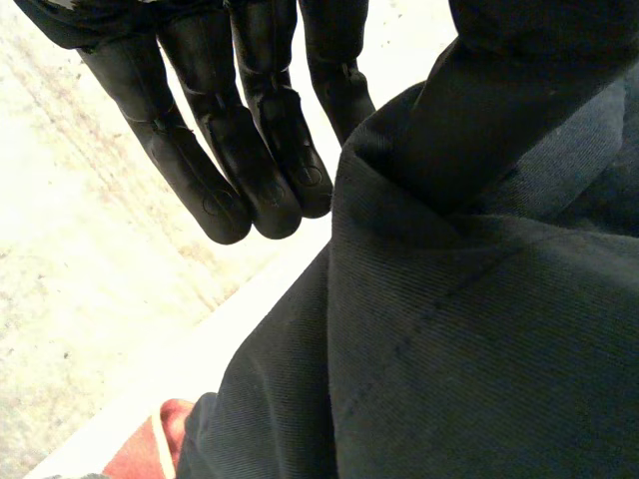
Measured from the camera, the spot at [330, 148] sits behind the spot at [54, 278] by 23.6 cm.
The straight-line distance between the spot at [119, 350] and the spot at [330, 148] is 53.0 cm.
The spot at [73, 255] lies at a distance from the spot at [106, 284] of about 6.3 cm.
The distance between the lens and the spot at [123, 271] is 61.1 cm.
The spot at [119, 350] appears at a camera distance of 61.3 cm.
